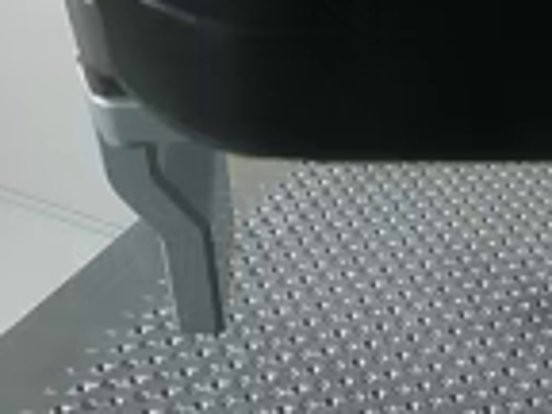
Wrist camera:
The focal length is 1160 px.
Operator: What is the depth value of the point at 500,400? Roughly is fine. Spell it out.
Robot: Sixty-five centimetres.
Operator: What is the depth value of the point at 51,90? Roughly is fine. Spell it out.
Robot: One hundred eighty-seven centimetres.
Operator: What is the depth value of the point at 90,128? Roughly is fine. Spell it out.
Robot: One hundred eighty-eight centimetres.
